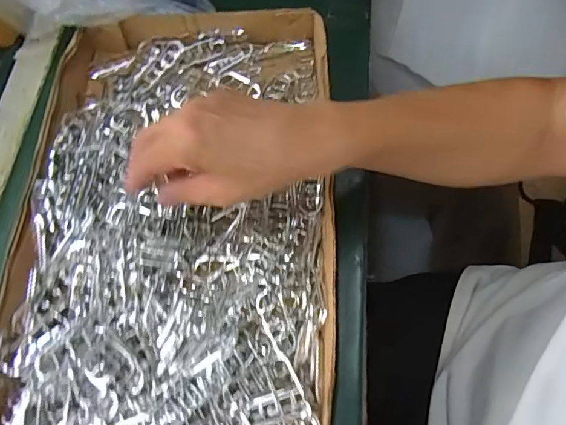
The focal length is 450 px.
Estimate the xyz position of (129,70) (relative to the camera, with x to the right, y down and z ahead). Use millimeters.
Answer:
(-159, -147, 488)

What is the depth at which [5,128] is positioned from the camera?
1.551 feet

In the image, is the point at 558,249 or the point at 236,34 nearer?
the point at 236,34

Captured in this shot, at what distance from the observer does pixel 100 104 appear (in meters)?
0.46

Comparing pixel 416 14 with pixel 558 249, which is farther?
pixel 416 14

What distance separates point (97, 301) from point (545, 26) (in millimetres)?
1021

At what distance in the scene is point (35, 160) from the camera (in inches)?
16.53

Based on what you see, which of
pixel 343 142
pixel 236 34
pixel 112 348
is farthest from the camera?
pixel 236 34

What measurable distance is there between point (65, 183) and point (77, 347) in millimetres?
147

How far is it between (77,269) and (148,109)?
0.17 metres

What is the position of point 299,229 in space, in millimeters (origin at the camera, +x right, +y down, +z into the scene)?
(14, 15, 391)

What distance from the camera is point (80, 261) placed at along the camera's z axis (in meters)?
0.39

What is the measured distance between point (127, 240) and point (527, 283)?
1.303ft

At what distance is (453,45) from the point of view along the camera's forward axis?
1.01m

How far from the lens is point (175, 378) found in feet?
1.12

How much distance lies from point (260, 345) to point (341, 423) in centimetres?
8.7

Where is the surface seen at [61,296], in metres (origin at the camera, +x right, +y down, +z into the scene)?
(-0.181, 0.069, 0.374)

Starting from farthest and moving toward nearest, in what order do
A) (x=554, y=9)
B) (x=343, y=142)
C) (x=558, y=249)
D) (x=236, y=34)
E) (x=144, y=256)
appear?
(x=554, y=9), (x=558, y=249), (x=236, y=34), (x=144, y=256), (x=343, y=142)

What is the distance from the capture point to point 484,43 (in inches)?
39.19

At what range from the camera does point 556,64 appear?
96.5cm

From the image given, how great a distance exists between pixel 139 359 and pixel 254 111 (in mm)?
205

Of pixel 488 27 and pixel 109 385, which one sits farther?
pixel 488 27

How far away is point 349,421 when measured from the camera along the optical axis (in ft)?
1.13
